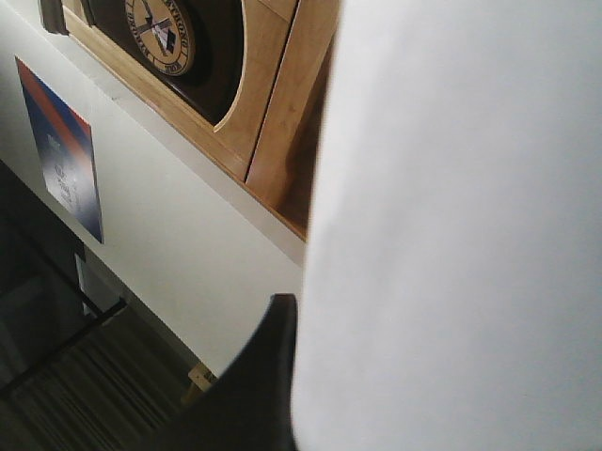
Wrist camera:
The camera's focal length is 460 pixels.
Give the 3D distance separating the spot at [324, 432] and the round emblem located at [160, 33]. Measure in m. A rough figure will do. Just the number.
0.94

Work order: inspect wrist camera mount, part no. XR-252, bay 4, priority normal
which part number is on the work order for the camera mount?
The part number is XR-252.

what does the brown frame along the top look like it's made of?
It looks like it's made of wood.

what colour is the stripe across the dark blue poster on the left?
orange-red

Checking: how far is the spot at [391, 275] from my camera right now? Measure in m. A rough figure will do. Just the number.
0.06

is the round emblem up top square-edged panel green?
No, the emblem's background is black or very dark, and it's round with tan markings.

